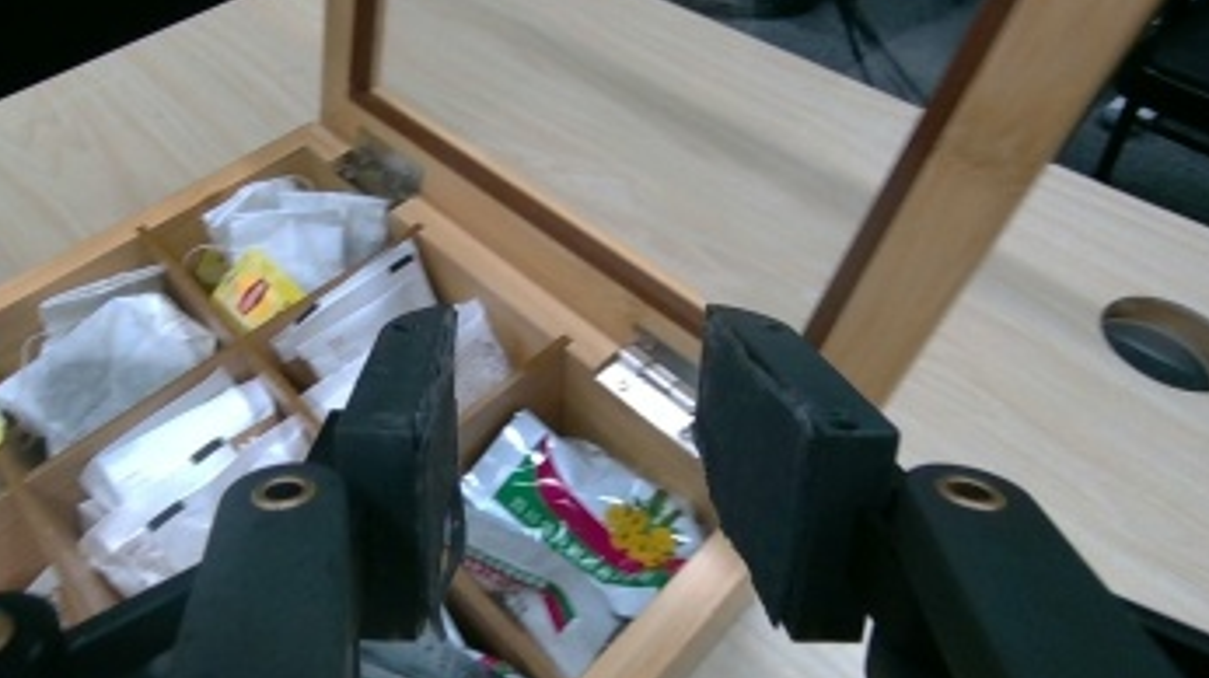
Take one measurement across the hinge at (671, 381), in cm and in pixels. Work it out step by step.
Real size ≈ 2.0 cm
Opposite edges: (644, 418), (686, 362)
Size in the image = sqrt((686 - 644)^2 + (418 - 362)^2) = 70 px
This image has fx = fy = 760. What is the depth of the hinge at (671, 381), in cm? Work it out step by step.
Distance from the camera = focal length * real size / size in the image = 760 * 2.0 / 70 = 21.7 cm
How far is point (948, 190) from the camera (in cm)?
15.1
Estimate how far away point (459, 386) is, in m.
0.243
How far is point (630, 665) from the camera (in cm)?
16.6
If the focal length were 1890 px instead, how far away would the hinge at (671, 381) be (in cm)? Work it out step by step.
Distance from the camera = focal length * real size / size in the image = 1890 * 2.0 / 70 = 54.0 cm
